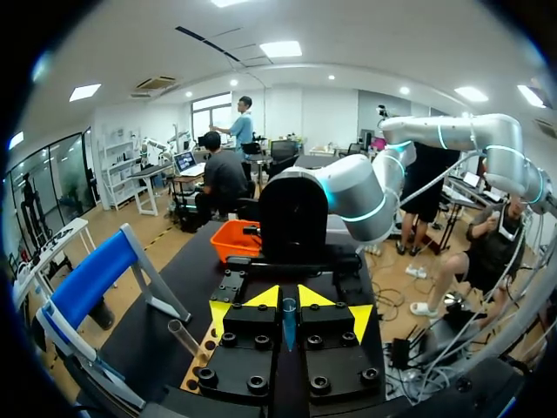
**What distance separates the spot at x=401, y=270 from the camera in m? A rough figure will do. Digits only.**
1.6

**Which is nearer to the camera, would you say: the spot at x=385, y=307 or the spot at x=219, y=77?**
spot at x=385, y=307

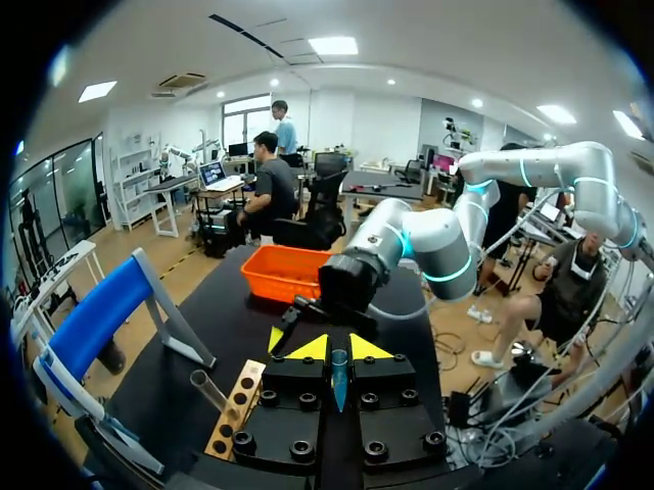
**What distance separates the spot at x=189, y=166 from the camera in m? A rough figure will do. Digits only.**
2.1

**Which is nearer to the camera, would you say: the spot at x=339, y=436 or the spot at x=231, y=154?**
spot at x=339, y=436

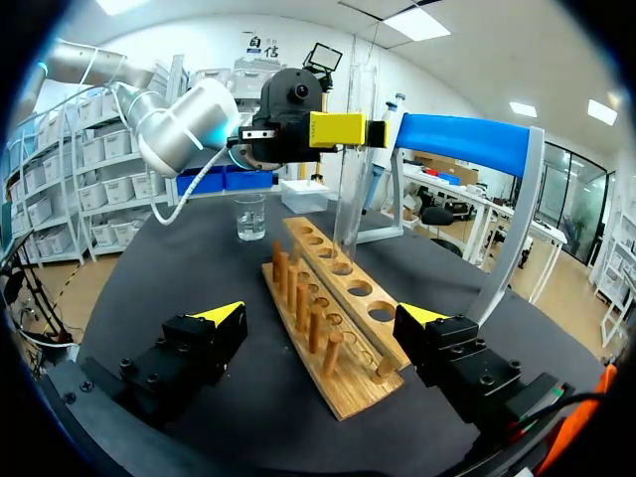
**What distance separates the spot at x=327, y=67 from the camera in m? A rough figure will do. Digits only.**
1.4

**Which is nearer to the camera, would you say: the spot at x=306, y=382 or the spot at x=471, y=132?**
spot at x=306, y=382

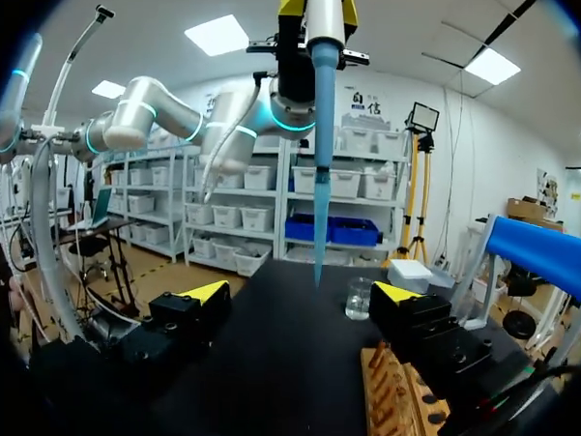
**What distance separates the spot at x=152, y=274 from the camera in m? A rough figure will do. Digits only.**
1.9

**Which is nearer to the camera, would you say: the spot at x=404, y=274 or the spot at x=267, y=198?**
spot at x=404, y=274

